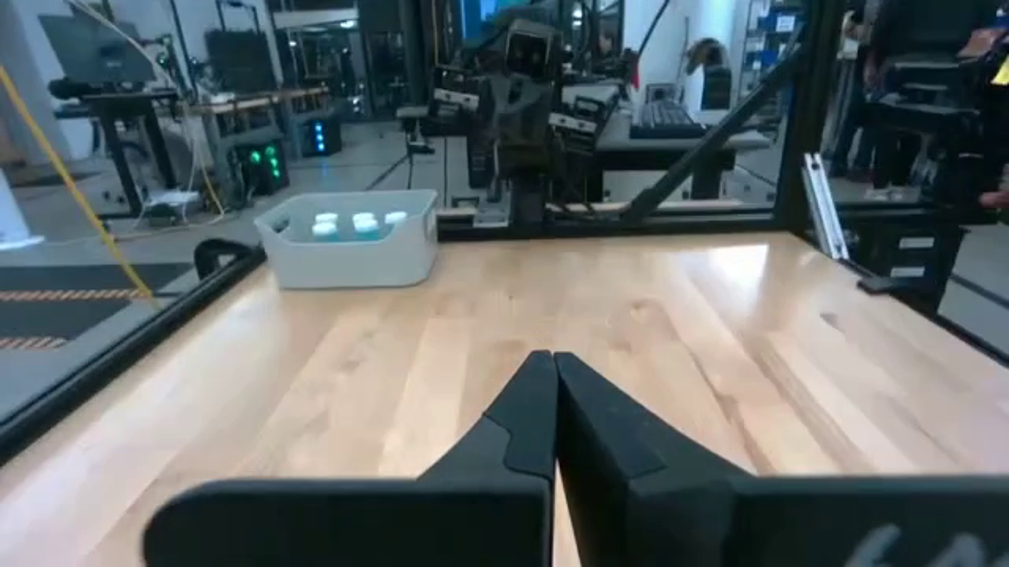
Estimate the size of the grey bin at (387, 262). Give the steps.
Actual span ≈ 19.0 cm
Edge pixels: (262, 239), (435, 239)
Span in pixels = 435 - 262 = 173 px
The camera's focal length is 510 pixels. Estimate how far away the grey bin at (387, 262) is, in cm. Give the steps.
Depth = focal length * actual span / span in pixels = 510 * 19.0 / 173 = 56.0 cm
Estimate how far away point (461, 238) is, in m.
0.723
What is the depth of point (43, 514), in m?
0.295
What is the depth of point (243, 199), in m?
4.194
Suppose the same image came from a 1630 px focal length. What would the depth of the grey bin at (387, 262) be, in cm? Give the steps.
Depth = focal length * actual span / span in pixels = 1630 * 19.0 / 173 = 179.0 cm
